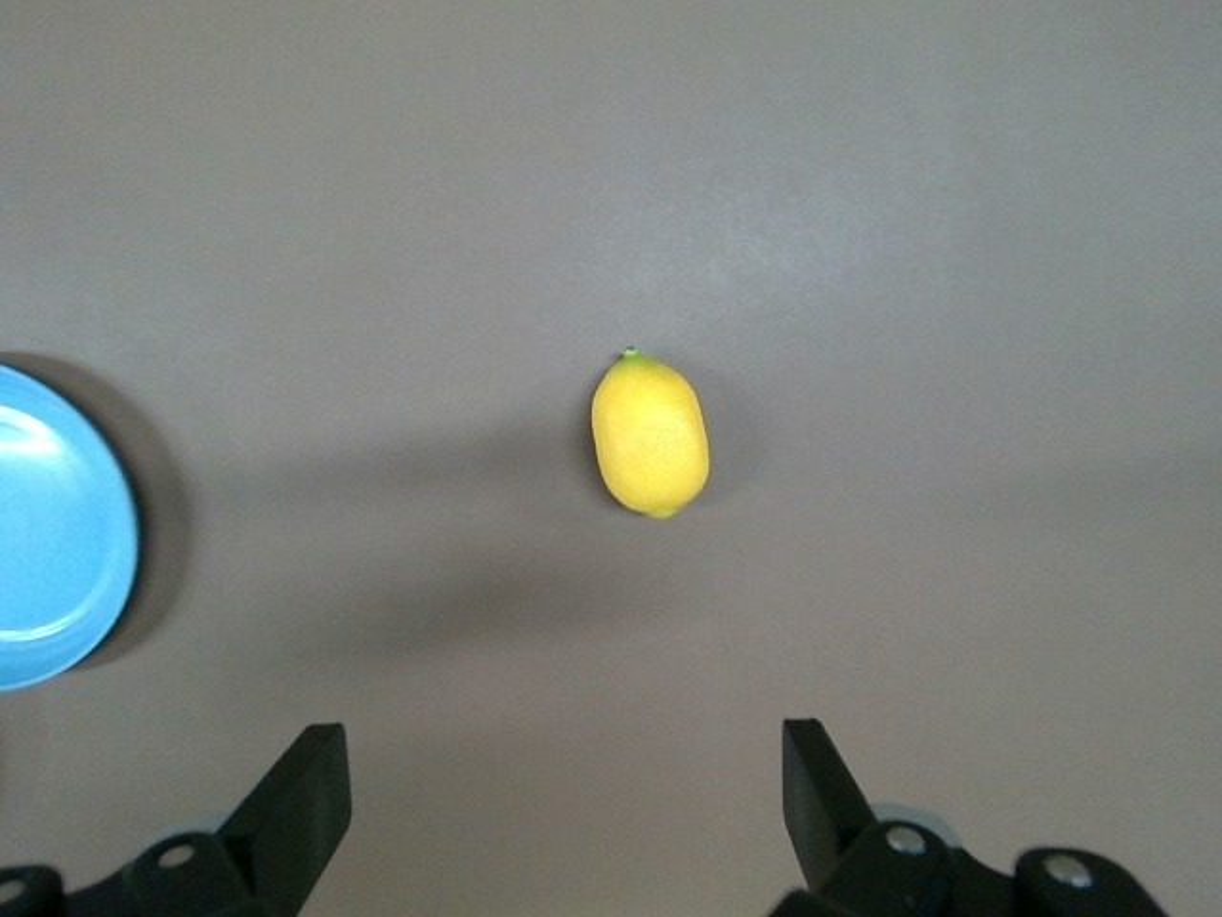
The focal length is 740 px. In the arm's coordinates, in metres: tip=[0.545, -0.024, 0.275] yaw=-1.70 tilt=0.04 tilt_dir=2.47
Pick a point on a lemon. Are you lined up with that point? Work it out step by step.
Lemon: pixel (648, 434)
Spot straight below the gripper: (601, 494)
Error right in the image ≈ 0.026 m
Error up in the image ≈ 0.041 m
Image right, in the arm's axes = (cos(yaw), sin(yaw)) = (cos(-1.70), sin(-1.70)) = (-0.129, -0.992)
Image up, in the arm's axes = (-sin(yaw), cos(yaw)) = (0.992, -0.129)
Move = error right × image right + error up × image up = 0.026 × (-0.129, -0.992) + 0.041 × (0.992, -0.129) = (0.037, -0.031) m
New position = tip + move = (0.545, -0.024) + (0.037, -0.031) = (0.582, -0.055) m
Distance to move = √(0.037² + (-0.031)²) = 0.048 m
Lined up (within 0.02 m)? 0.048 ≥ 0.02, so no
